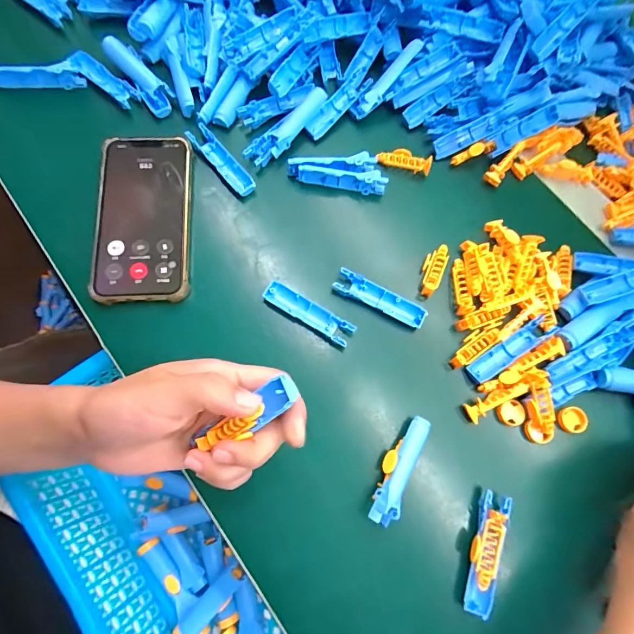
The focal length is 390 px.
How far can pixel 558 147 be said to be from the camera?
36.1 centimetres

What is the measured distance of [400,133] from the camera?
0.381 metres

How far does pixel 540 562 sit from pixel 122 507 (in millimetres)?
368

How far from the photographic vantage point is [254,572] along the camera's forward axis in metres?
0.270

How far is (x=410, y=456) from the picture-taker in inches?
11.03

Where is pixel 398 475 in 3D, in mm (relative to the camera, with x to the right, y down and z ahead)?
(57, 111, 275)

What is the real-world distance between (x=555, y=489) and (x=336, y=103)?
0.386 metres

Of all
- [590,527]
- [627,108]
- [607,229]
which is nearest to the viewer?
[590,527]

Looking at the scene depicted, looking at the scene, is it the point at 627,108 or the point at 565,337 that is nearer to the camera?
the point at 565,337

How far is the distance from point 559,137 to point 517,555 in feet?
1.208

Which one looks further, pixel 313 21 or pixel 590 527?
pixel 313 21

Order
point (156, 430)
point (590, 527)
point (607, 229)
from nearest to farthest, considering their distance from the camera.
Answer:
point (156, 430)
point (590, 527)
point (607, 229)

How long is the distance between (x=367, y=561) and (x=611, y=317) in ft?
0.877

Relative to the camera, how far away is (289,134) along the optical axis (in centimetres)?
35.0

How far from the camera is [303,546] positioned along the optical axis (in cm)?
29.1

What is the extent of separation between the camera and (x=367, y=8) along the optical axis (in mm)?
382

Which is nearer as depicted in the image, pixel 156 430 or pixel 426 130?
pixel 156 430

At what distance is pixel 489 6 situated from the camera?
0.368 meters

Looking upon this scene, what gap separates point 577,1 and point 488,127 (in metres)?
0.137

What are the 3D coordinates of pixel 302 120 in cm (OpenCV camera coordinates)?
(-1.3, -17.7, 35.4)

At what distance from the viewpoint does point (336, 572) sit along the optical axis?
0.933 feet

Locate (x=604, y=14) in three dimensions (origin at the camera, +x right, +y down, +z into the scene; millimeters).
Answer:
(269, -283, 367)

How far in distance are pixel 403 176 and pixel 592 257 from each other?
177mm
